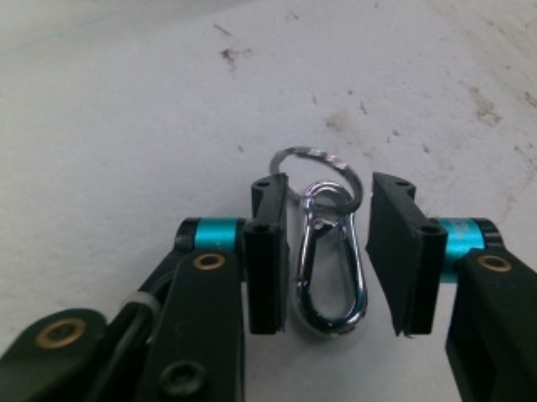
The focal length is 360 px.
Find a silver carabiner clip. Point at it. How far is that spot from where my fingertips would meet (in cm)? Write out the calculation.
Where the fingertips would meet: at (330, 221), depth ≈ 11.2 cm
Silver carabiner clip: at (319, 223), depth ≈ 10.6 cm
Forward = object depth − fingertip depth = 10.6 − 11.2 = -0.6 cm
Right of the fingertips ≈ -0.4 cm
Down from the fingertips ≈ 0.0 cm
Distance = √(forward² + right² + down²) = √((-0.6)² + (-0.4)² + 0.0²) = 0.7 cm
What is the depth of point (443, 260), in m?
0.077
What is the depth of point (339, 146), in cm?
13.7
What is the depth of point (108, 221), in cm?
10.6
